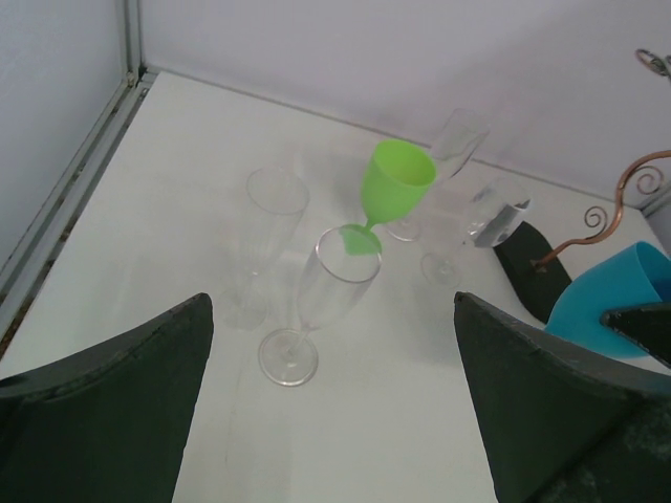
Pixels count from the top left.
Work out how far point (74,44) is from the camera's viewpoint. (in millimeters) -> 533mm.
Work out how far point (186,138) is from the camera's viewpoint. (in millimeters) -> 639mm.
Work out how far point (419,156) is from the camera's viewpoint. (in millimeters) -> 519mm.
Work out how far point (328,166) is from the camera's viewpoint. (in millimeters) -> 707mm.
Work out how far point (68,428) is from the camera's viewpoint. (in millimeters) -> 69mm.
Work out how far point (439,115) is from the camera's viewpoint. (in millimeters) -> 822mm.
